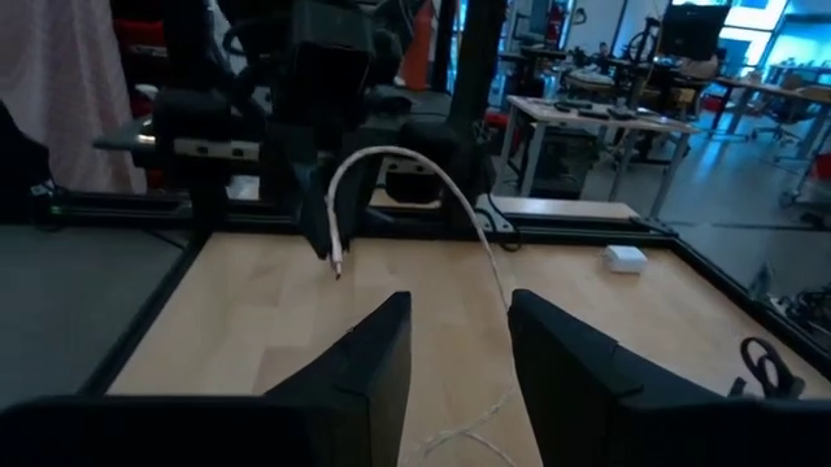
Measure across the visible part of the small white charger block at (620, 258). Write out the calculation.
Physical size ≈ 5.6 cm
Edges: (604, 258), (645, 260)
Size in the image = √((645 - 604)² + (260 - 258)²) = 41 px
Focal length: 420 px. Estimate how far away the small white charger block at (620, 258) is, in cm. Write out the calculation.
Distance from the camera = focal length × physical size / size in the image = 420 × 5.6 / 41 = 57.4 cm
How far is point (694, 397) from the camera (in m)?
0.055
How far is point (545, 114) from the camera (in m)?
2.529
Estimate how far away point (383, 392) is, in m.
0.066
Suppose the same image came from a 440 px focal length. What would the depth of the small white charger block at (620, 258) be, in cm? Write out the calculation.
Distance from the camera = focal length × physical size / size in the image = 440 × 5.6 / 41 = 60.1 cm
